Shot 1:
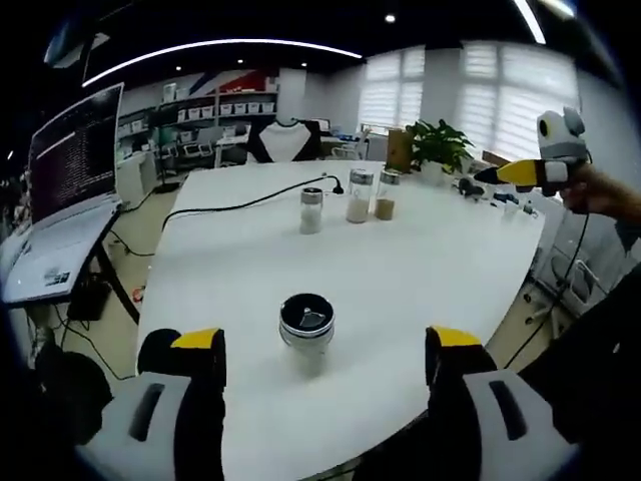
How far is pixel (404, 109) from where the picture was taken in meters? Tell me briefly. It's roughly 2.92 m from the lens.
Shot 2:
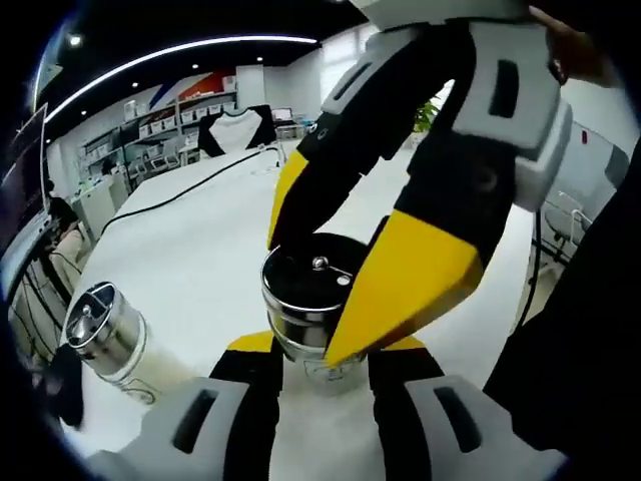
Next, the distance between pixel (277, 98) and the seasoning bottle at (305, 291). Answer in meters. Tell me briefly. The distance is about 5.78 m.
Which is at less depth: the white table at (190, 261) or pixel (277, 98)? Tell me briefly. The white table at (190, 261), I think.
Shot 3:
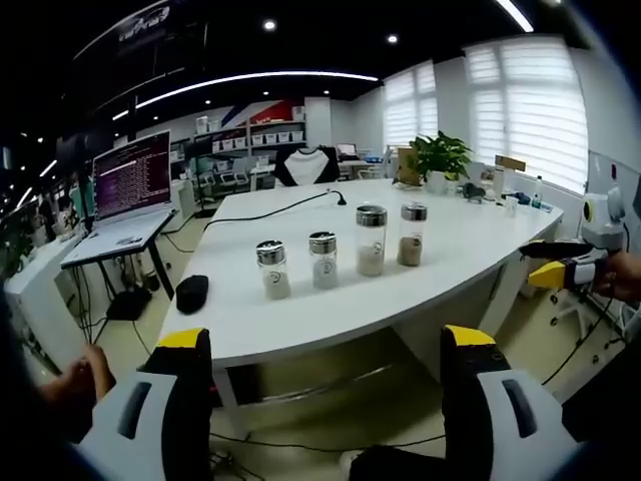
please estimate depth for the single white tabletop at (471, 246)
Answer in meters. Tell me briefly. It's roughly 0.47 m from the lens.
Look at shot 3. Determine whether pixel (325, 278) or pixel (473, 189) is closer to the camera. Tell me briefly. Pretty sure it's pixel (325, 278).
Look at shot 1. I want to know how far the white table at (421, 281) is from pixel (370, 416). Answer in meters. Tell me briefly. About 0.25 m, straight-line.
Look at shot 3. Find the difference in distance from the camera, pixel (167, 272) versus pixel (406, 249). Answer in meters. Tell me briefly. Approximately 1.36 m.
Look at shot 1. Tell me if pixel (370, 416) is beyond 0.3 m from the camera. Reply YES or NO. NO.
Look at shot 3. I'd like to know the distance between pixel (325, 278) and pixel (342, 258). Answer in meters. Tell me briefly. The distance is about 0.11 m.
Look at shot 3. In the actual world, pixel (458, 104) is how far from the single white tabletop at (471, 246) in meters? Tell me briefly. About 2.94 m apart.
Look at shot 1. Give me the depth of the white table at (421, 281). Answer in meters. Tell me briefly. I'd say 0.34 m.
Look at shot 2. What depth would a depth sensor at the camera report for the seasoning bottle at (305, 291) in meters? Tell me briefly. I'd estimate 0.07 m.
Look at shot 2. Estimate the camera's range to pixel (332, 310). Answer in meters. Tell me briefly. About 0.07 m from the camera.
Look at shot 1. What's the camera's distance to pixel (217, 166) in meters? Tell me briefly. The camera is 2.89 m from pixel (217, 166).
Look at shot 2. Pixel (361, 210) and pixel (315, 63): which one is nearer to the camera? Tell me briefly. It's pixel (361, 210).
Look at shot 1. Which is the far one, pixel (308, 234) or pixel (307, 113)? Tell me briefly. Pixel (307, 113), by depth.
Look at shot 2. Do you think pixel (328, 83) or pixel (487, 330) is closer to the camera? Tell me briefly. The nearer one is pixel (487, 330).
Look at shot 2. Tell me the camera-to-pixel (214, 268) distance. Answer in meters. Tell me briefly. That's 0.20 m.
